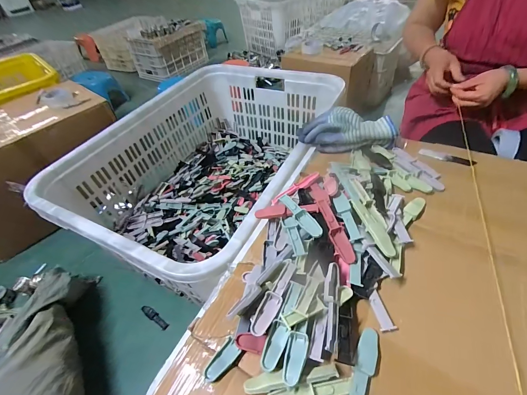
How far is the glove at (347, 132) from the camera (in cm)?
57.8
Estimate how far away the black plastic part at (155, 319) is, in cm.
77.7
